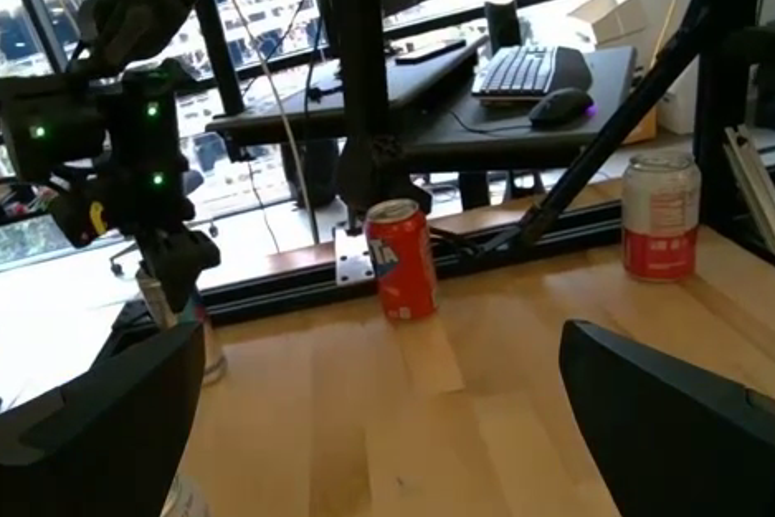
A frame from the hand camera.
Q: What is the projected distance from the fingertips to the red can located at x=395, y=222 along the approach direction?
A: 64.5 in
B: 16.0 in
C: 40.5 in
D: 25.4 in
A: B: 16.0 in
Q: If the gripper were to line up with the red can located at x=395, y=222, would it shift left or right?
A: left
B: right
A: B: right
